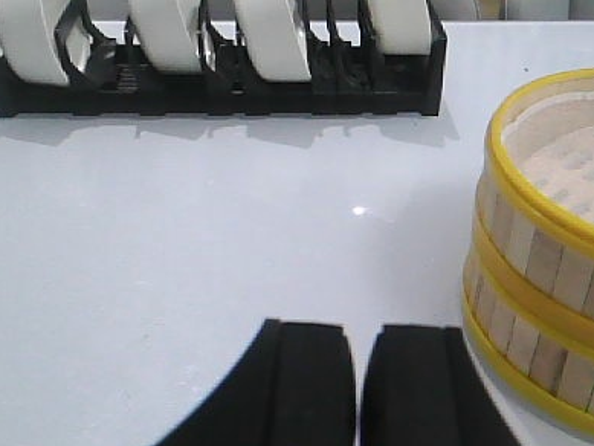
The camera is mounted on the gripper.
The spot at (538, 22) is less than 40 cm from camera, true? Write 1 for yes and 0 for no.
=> 0
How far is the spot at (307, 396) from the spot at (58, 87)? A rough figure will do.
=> Just about 64 cm.
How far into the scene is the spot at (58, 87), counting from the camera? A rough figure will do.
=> Estimated at 68 cm.
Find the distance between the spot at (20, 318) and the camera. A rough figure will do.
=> Roughly 49 cm from the viewpoint.
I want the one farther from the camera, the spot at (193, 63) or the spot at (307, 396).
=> Looks like the spot at (193, 63).
